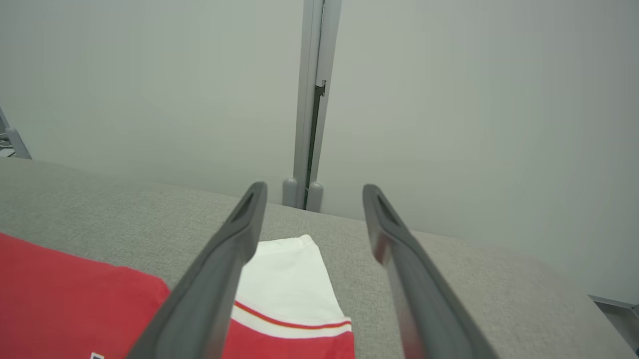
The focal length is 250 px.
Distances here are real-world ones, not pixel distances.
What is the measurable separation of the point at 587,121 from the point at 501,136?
0.159m

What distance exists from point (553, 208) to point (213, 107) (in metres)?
0.851

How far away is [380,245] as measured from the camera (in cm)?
8.6

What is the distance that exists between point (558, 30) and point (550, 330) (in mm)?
479

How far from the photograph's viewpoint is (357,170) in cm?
61.2

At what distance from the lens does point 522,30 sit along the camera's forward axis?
41.1 cm

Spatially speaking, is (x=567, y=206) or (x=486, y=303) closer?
(x=486, y=303)

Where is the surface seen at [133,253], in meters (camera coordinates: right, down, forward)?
(-0.207, 0.086, 0.265)

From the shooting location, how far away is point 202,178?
705mm

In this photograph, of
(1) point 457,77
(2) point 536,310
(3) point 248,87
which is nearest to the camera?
(2) point 536,310

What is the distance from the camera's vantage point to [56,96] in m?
0.653

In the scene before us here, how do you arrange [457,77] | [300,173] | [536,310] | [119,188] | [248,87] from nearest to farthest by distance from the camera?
[536,310] → [119,188] → [457,77] → [248,87] → [300,173]

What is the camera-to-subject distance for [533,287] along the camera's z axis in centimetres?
29.6

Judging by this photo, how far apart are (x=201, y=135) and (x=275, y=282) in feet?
1.672

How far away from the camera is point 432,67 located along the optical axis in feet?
1.533

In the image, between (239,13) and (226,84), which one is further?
(226,84)

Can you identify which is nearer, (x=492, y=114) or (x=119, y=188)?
(x=119, y=188)

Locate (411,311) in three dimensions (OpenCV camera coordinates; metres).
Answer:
(0.024, 0.035, 0.062)

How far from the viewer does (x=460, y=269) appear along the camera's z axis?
1.004ft

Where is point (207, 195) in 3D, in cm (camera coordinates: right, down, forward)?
(-18.3, 3.1, 40.0)

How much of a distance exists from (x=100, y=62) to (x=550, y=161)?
1.076 meters

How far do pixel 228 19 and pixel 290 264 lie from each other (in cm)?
48.9

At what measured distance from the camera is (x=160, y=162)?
2.303 feet
